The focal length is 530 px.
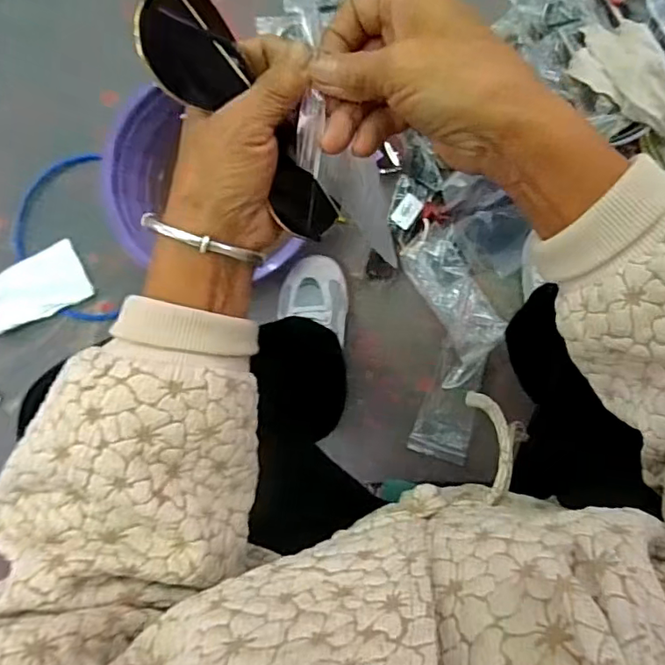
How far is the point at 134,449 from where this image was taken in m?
0.26

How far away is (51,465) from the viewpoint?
0.887 feet

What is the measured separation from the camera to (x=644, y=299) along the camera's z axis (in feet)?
0.64

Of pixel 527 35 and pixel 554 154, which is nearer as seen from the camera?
pixel 554 154

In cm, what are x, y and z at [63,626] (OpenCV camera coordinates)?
(-10.4, 11.8, 24.1)

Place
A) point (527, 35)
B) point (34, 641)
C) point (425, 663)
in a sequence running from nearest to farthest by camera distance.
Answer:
point (425, 663) → point (34, 641) → point (527, 35)

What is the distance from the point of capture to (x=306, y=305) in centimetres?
73.4

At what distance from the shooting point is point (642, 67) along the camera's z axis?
22.07 inches

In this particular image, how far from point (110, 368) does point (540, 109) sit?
0.23m

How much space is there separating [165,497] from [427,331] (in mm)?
501

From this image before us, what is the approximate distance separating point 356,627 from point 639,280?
168 mm

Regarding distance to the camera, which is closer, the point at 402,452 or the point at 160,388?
the point at 160,388

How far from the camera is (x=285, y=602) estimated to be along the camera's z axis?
0.710ft

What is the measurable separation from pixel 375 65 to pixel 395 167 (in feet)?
1.71

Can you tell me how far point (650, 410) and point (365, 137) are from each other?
18.8cm

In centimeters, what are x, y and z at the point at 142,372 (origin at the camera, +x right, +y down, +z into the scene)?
(-8.5, 1.8, 26.8)

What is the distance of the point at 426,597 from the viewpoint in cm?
18.5

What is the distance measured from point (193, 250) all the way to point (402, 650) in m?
0.20

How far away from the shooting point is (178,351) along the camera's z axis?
0.28m

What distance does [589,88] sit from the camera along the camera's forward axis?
1.978 feet

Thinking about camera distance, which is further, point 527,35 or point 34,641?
point 527,35

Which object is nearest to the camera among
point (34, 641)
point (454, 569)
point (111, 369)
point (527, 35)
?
point (454, 569)

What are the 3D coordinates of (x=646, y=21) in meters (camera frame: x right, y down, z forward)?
(0.409, -0.405, 0.605)
